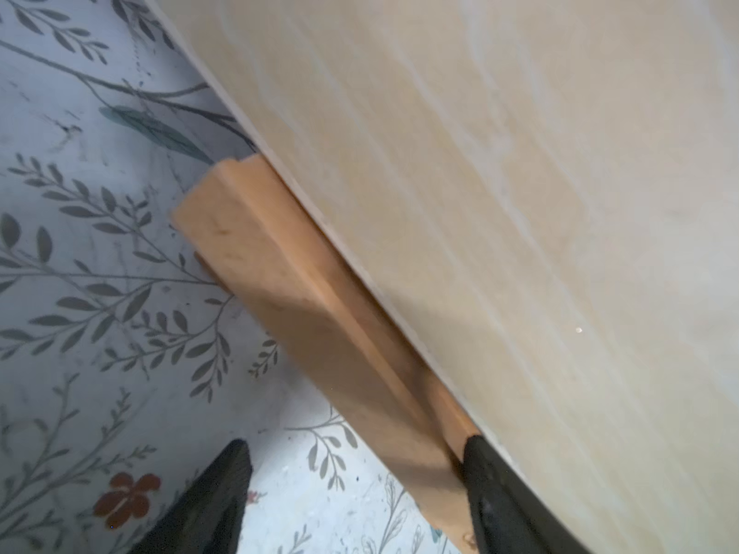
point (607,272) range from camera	0.07 m
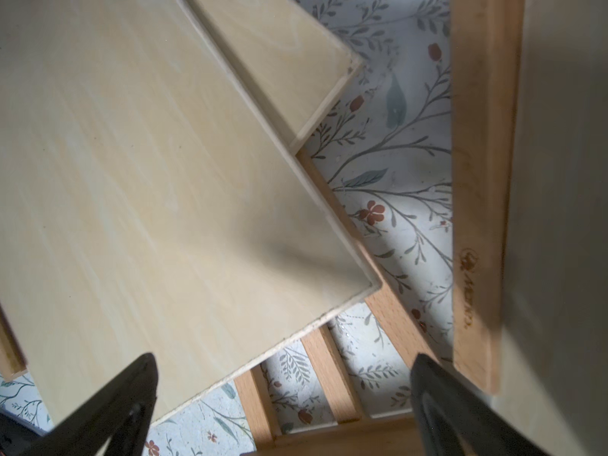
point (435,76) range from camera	0.16 m
